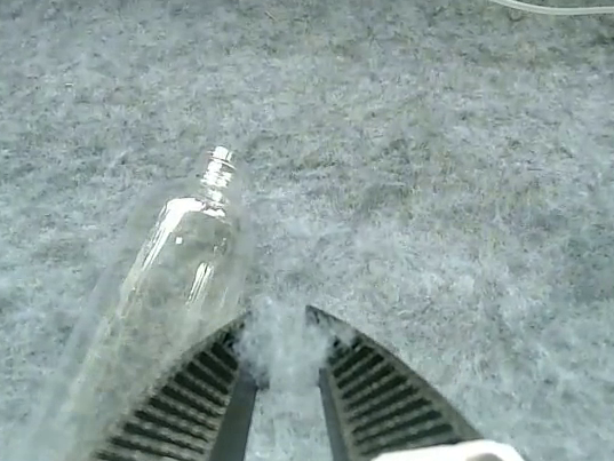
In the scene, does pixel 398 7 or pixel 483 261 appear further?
pixel 398 7

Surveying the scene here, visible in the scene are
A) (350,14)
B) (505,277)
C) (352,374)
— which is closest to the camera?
(352,374)

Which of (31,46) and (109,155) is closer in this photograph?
(109,155)

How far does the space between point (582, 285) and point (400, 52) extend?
12.9 centimetres

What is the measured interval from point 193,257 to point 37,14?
145 mm

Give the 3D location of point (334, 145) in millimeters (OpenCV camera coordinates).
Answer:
(11, -35, 215)

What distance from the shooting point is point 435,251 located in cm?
19.5

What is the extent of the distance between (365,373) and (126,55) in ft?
0.612

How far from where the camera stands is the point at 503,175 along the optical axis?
21.4 cm

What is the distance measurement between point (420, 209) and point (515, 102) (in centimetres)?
7.5

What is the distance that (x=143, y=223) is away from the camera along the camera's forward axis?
0.191 meters

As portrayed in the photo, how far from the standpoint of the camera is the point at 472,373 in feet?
0.571

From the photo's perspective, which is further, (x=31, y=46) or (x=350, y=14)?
(x=350, y=14)

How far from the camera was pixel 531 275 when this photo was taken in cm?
19.3

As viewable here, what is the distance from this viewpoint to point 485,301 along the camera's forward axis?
0.613ft

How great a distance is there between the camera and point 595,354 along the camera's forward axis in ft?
0.594

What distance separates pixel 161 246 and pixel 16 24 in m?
0.134

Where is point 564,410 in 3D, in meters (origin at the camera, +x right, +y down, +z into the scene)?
(0.085, 0.059, 0.171)

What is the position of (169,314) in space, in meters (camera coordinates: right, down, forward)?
(-0.047, 0.029, 0.176)

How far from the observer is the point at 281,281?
0.184 metres

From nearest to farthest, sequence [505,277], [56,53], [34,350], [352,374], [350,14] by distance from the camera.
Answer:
[352,374], [34,350], [505,277], [56,53], [350,14]

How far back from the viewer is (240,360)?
115 mm

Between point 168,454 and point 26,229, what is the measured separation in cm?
13.5
